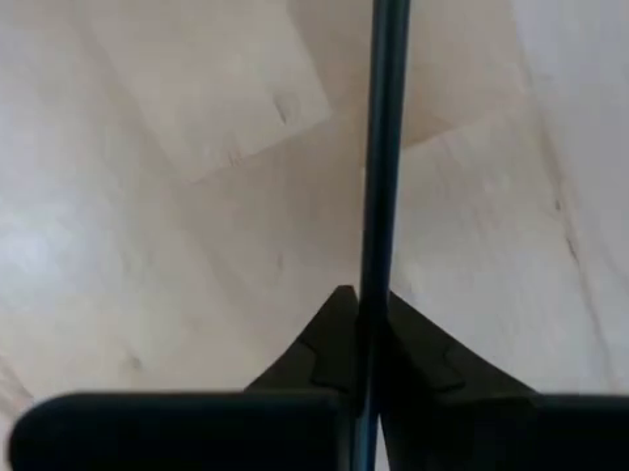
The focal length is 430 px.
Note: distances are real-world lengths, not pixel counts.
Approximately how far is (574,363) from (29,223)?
170 mm

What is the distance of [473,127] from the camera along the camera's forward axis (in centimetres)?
10.5

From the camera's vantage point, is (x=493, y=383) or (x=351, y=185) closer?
(x=493, y=383)

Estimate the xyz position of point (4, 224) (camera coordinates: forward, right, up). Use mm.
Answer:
(127, -92, 3)

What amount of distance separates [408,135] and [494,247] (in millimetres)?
40

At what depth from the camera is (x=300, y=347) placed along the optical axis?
0.07 meters

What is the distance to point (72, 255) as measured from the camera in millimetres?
130

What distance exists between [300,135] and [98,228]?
0.216 feet

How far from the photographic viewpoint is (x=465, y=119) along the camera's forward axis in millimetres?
105

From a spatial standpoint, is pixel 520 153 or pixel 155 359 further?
pixel 155 359

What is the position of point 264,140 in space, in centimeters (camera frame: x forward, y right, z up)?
(11.2, -1.3, 2.5)

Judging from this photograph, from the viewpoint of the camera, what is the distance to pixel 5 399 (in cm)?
15.3

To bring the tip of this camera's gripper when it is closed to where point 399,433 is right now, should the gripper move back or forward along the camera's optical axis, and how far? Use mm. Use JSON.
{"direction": "back", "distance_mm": 32}

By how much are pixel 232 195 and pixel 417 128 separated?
5.2 cm

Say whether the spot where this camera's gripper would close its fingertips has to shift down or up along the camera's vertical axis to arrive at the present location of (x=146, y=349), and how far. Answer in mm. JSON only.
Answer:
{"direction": "down", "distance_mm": 20}

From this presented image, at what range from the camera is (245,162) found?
0.11 metres

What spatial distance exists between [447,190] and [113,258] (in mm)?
99

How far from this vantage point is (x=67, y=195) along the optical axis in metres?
0.12

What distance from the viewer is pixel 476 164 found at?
0.357ft

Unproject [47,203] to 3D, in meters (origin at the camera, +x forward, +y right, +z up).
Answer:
(0.124, -0.077, 0.009)

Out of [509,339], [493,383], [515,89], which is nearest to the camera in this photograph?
[493,383]

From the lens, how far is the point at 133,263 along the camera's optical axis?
0.424ft

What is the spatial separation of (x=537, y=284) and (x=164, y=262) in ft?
0.36

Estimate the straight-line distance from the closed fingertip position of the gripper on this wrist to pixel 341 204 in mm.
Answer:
28

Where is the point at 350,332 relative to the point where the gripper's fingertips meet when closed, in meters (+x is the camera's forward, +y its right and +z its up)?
(-0.031, -0.007, 0.000)

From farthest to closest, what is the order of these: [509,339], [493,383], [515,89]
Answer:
[509,339] → [515,89] → [493,383]

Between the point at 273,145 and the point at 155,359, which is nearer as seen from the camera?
the point at 273,145
